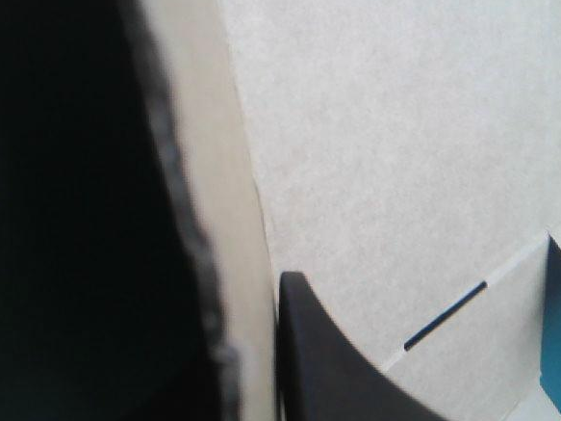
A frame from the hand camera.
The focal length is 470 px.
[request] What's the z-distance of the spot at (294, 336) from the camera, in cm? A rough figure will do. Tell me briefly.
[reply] The spot at (294, 336) is at a depth of 9 cm.
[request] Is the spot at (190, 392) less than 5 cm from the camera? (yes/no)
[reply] No.
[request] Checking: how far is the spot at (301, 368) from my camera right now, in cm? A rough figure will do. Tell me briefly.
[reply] The camera sees the spot at (301, 368) at a depth of 8 cm.
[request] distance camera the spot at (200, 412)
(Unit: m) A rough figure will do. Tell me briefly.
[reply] The spot at (200, 412) sits 0.06 m from the camera.
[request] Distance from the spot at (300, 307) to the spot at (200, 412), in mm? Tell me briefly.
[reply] The spot at (200, 412) and the spot at (300, 307) sit about 37 mm from each other.
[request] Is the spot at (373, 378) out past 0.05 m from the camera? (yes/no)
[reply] Yes.
